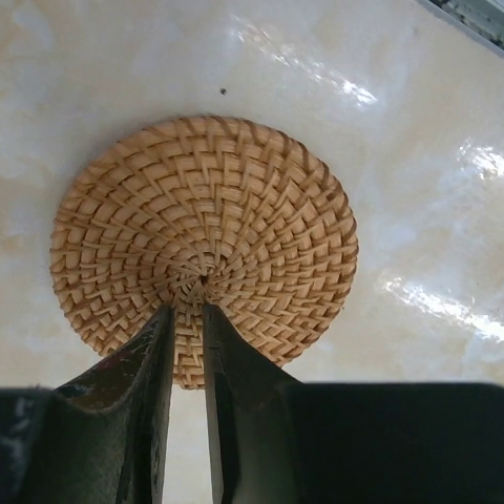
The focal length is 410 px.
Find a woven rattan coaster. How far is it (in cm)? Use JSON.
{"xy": [216, 210], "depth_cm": 13.5}
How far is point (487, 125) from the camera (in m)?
0.132
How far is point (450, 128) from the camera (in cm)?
13.2
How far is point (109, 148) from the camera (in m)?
0.127
